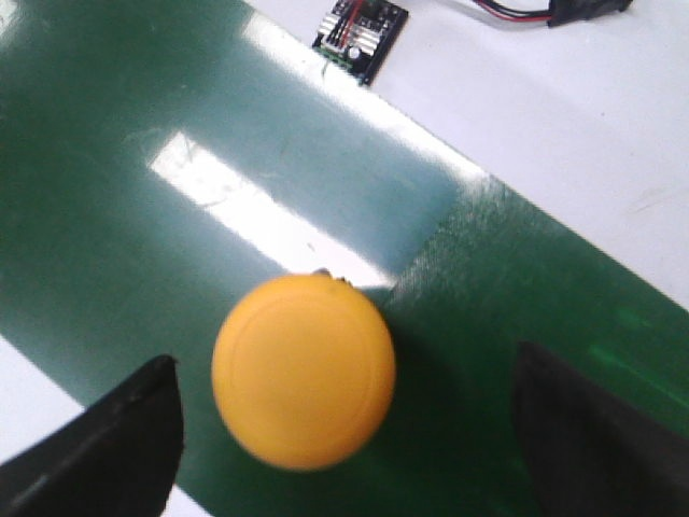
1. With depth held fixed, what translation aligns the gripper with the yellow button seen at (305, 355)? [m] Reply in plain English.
0.010 meters to the left and 0.012 meters up in the end effector's frame.
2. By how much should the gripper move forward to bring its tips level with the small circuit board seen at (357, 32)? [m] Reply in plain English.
About 0.178 meters.
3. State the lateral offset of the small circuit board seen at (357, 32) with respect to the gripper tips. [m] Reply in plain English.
0.004 meters to the right.
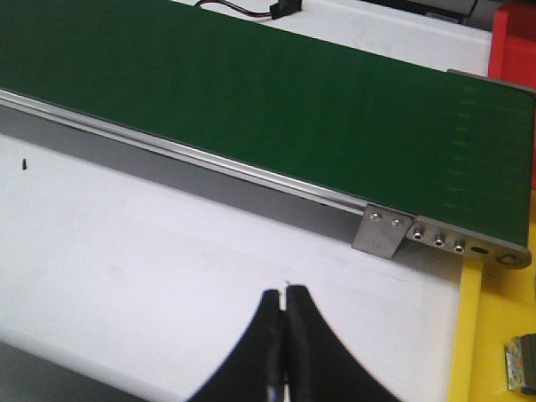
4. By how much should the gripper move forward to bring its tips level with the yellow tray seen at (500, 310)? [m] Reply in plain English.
About 0.195 meters.
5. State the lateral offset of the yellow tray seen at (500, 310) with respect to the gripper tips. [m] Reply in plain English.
0.165 meters to the right.
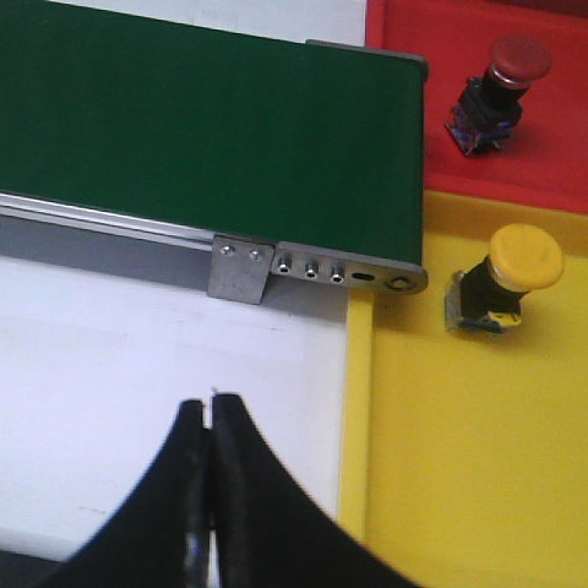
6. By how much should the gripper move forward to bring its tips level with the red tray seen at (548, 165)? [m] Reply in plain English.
About 0.342 meters.
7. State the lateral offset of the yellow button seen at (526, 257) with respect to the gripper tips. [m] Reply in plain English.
0.160 meters to the right.
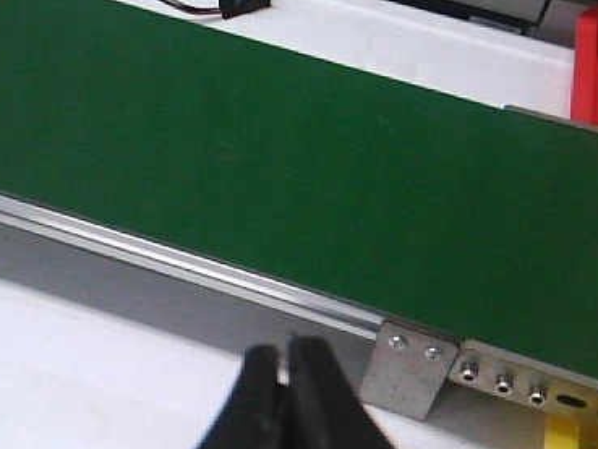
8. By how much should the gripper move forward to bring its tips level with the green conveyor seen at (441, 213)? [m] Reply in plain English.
About 0.250 meters.
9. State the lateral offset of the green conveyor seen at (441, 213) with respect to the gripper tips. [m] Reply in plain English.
0.071 meters to the right.
